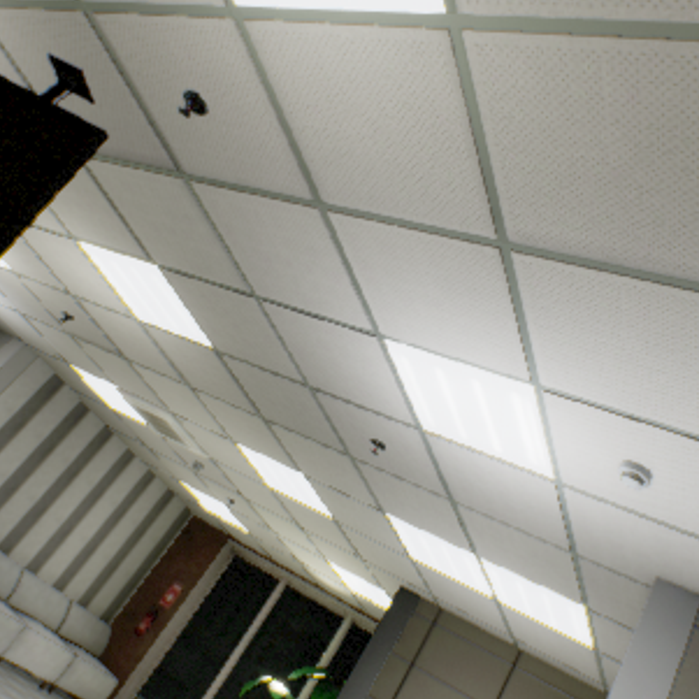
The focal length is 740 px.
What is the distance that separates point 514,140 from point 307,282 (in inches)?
77.4

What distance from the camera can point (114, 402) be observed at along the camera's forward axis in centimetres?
1017

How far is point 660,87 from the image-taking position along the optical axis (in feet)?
6.75

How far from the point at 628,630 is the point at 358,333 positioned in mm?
3383

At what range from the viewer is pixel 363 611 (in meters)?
11.9

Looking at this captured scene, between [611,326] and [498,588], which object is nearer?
[611,326]

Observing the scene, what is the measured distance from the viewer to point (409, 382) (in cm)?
456

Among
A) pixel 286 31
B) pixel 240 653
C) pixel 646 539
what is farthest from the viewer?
pixel 240 653

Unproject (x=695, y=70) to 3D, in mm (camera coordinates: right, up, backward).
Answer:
(972, 783, -1958)

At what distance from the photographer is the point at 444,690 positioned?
8133mm

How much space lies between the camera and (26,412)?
1078 cm

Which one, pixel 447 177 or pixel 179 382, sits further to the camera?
pixel 179 382

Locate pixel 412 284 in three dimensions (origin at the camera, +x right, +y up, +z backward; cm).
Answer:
(33, 34, -368)

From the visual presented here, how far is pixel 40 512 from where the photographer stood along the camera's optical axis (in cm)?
1145

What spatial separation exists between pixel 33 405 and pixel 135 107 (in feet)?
26.0

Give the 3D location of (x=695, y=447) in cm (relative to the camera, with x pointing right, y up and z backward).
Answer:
(161, -44, -336)

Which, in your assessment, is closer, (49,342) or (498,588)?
(498,588)

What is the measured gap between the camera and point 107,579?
12.9m

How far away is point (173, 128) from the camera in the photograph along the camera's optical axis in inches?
151

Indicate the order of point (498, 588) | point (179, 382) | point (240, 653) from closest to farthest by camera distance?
point (498, 588) < point (179, 382) < point (240, 653)

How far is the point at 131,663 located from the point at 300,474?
22.6 ft

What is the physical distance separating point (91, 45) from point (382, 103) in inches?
67.8

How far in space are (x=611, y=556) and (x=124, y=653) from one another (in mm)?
10187
